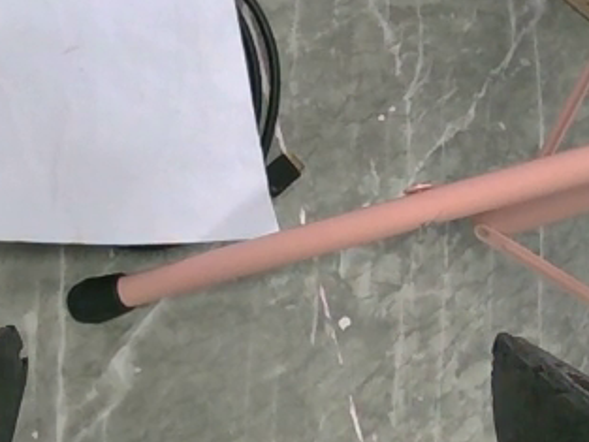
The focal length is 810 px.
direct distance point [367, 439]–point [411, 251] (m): 0.107
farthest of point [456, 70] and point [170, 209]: point [456, 70]
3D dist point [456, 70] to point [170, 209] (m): 0.239
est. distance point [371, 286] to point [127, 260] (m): 0.135
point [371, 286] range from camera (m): 0.435
